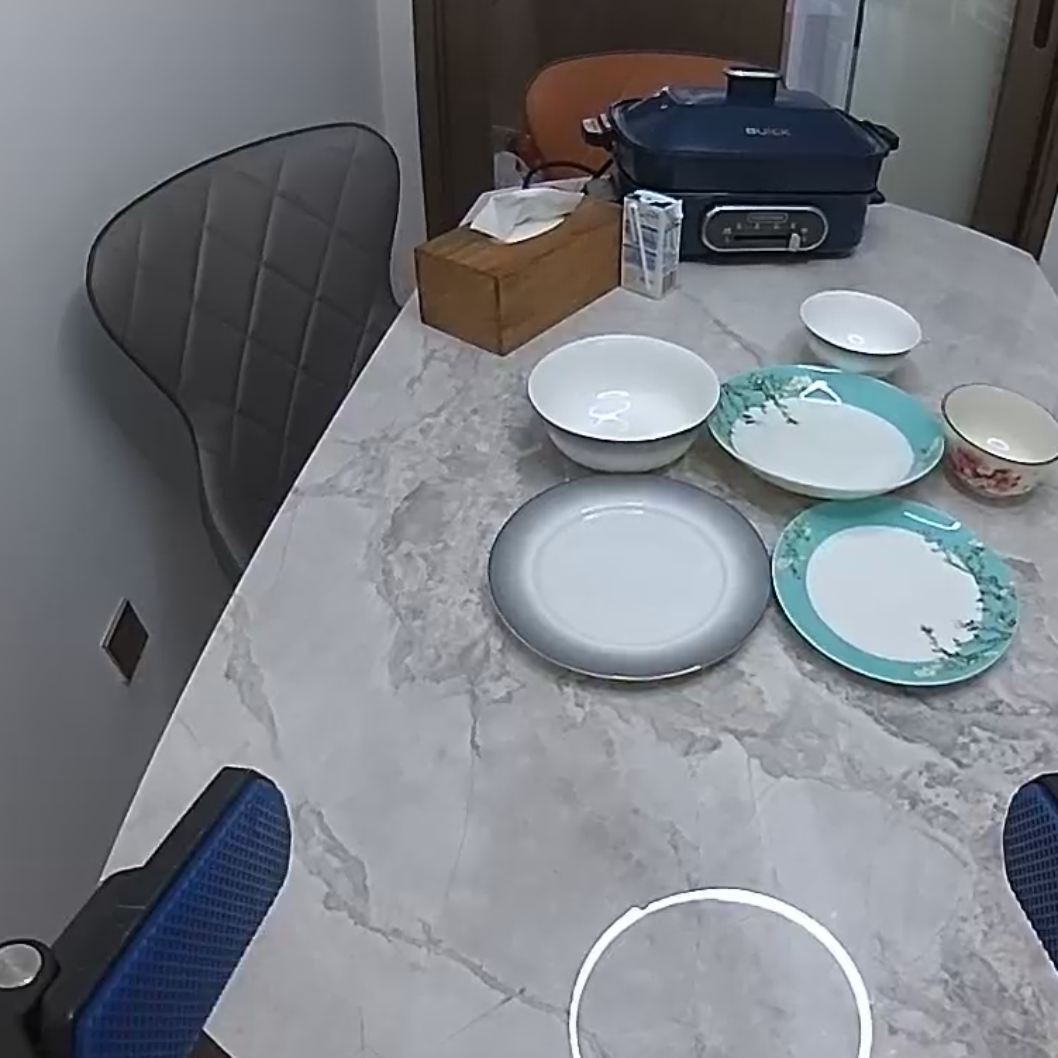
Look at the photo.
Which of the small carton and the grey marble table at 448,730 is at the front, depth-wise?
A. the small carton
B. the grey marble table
B
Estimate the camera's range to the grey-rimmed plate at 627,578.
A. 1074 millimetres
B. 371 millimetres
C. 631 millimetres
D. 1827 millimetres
C
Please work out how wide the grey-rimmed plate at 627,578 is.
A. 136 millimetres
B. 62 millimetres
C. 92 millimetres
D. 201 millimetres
D
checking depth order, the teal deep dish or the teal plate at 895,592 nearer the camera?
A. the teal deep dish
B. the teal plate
B
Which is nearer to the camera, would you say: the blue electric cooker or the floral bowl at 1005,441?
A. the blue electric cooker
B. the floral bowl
B
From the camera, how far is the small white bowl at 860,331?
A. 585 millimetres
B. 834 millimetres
B
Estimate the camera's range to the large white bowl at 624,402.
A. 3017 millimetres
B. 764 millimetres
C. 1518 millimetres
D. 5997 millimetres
B
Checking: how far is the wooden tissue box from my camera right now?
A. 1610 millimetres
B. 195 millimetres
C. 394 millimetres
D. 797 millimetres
D
